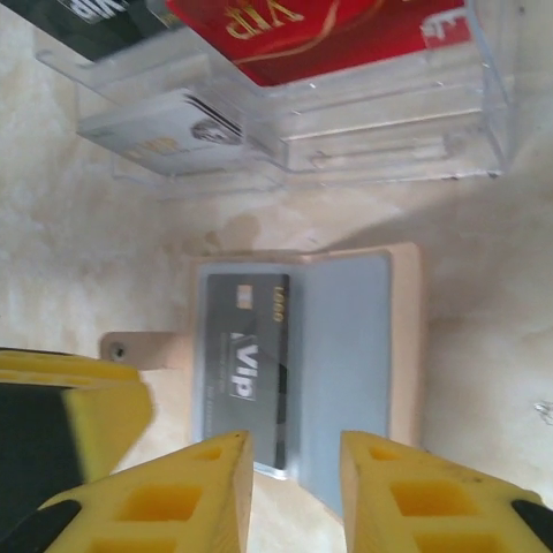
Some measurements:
Query: Taking horizontal pixel position as a number rising toward the right, does the silvery card at (161,127) score lower than the red card at (305,29)?
Result: yes
Query: To crop the silvery card at (161,127) out of this picture while leaving the red card at (305,29) in, which edge, right or left, should the crop come from?
Result: left
Query: If this photo were mirrored horizontally, on which side of the gripper would the black card at (86,23) appear, left or right?
Result: right
Query: If the gripper's lateral error is its position minus the black card at (86,23)'s, with leftward positive in the camera view, is that error positive or negative?
Result: negative
